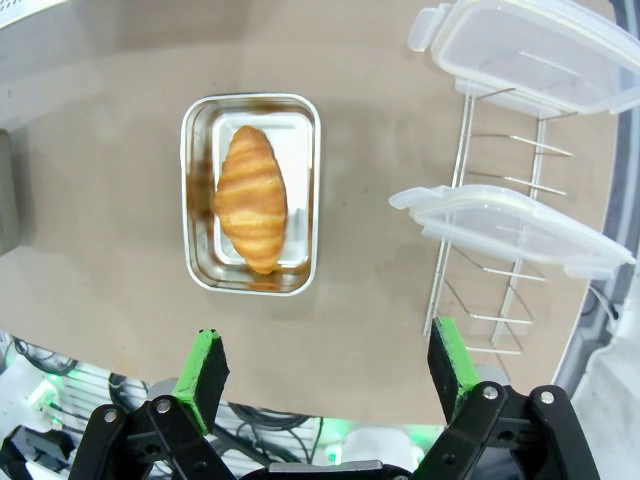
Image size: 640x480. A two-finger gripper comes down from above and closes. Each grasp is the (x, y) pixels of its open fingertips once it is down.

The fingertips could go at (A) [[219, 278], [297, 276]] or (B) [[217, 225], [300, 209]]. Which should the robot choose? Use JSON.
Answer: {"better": "B", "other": "slips"}

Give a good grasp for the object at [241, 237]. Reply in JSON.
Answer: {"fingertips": [[211, 201], [297, 200]]}

